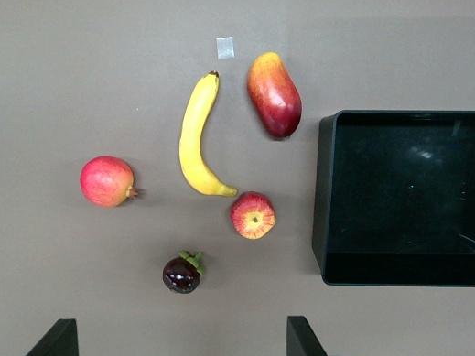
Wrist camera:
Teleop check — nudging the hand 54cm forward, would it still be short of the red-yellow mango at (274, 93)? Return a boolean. False
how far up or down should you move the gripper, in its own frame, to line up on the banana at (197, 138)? 10.8cm up
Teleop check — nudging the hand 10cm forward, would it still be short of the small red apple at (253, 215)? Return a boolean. True
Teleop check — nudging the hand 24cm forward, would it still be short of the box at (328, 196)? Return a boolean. True
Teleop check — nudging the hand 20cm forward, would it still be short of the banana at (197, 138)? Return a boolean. True
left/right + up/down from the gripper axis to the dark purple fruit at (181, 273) 3.0cm to the left; 10.0cm down
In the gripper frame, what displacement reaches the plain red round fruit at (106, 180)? 13.5cm to the left; 4.7cm up; 35.3cm forward
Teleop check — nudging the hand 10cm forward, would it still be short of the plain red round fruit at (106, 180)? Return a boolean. True
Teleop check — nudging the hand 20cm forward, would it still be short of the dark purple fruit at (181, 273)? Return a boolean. True
